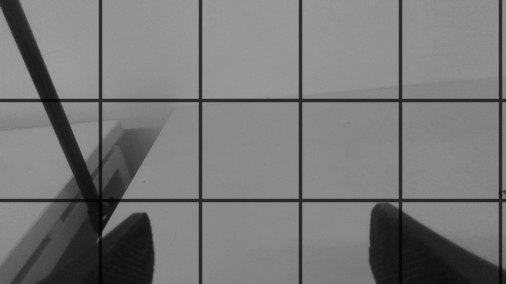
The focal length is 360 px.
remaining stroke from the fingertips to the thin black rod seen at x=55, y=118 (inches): 12.0
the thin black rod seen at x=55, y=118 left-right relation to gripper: left
